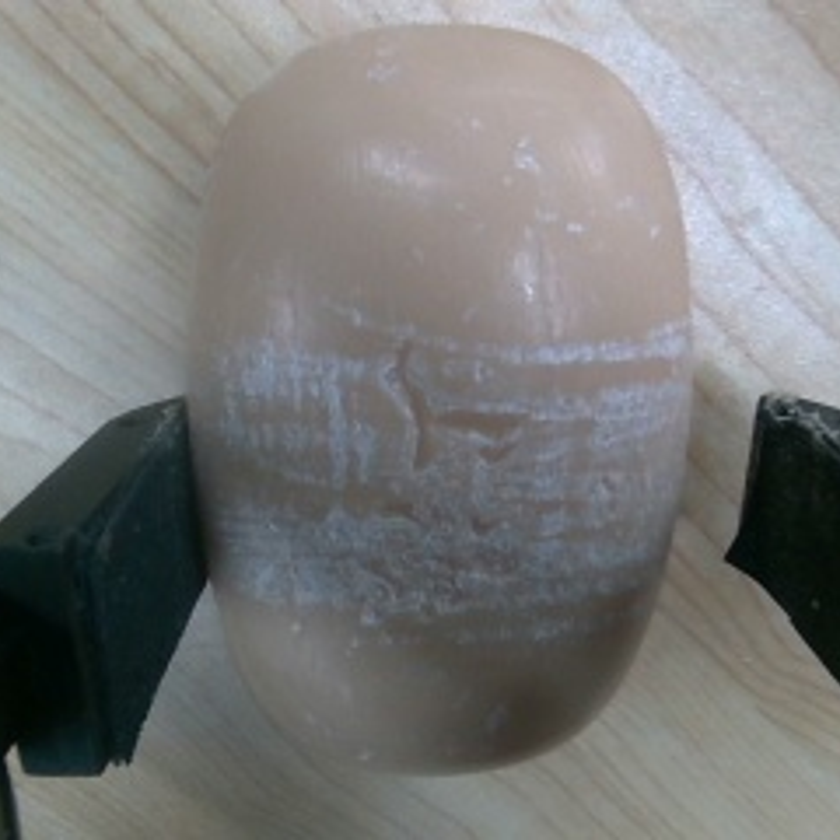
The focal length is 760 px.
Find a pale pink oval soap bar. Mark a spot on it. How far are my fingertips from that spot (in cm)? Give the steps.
Where the fingertips would meet: pixel (496, 463), depth ≈ 11.2 cm
Pale pink oval soap bar: pixel (439, 320), depth ≈ 6.8 cm
Ahead = object depth - fingertip depth = 6.8 - 11.2 = -4.4 cm
Right of the fingertips ≈ -0.9 cm
Down from the fingertips ≈ -1.5 cm
Straight-line distance = √(ahead² + right² + down²) = √((-4.4)² + (-0.9)² + (-1.5)²) = 4.7 cm
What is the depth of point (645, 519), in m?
0.08
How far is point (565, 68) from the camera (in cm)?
7.3
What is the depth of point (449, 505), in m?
0.07
